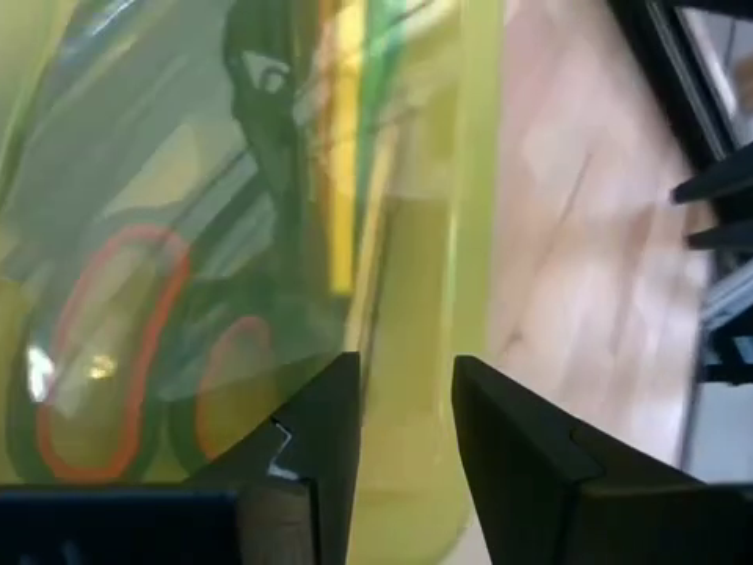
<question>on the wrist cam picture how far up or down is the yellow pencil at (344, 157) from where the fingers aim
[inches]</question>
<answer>1.5 inches up</answer>
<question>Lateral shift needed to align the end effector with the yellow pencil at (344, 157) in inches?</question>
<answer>0.6 inches to the left</answer>
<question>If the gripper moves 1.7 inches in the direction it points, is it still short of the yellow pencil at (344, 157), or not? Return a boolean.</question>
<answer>true</answer>
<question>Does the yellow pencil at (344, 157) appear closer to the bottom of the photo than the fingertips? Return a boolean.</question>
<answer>false</answer>
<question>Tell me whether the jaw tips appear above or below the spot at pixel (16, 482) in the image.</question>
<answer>above</answer>
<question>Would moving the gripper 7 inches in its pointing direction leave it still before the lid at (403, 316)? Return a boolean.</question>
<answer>false</answer>
